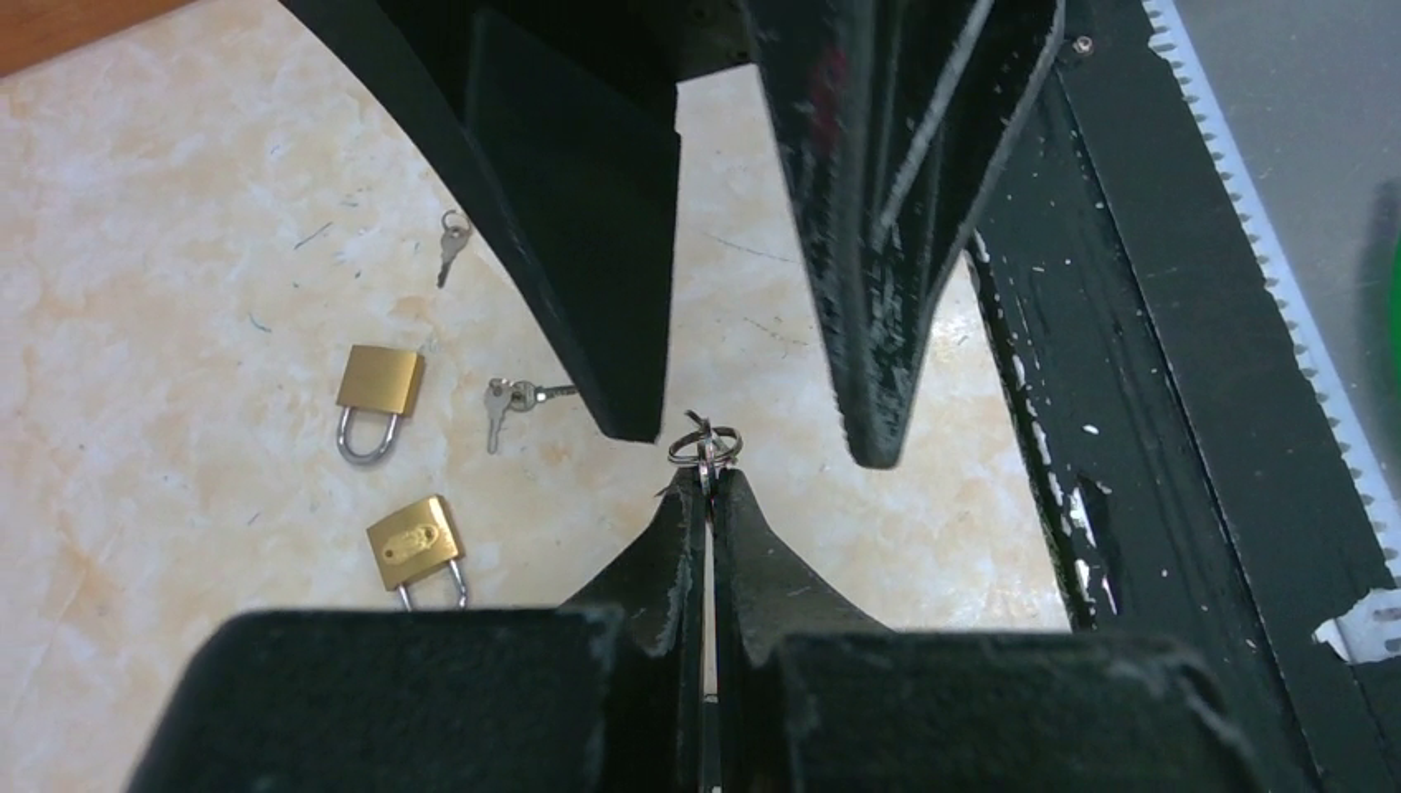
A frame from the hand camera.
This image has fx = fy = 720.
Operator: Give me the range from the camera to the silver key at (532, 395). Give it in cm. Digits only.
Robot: 34.4
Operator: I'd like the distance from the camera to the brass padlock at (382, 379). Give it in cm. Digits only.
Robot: 34.4
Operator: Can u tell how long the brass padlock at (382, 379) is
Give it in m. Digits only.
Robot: 0.058
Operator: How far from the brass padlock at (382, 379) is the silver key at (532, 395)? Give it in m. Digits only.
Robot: 0.073
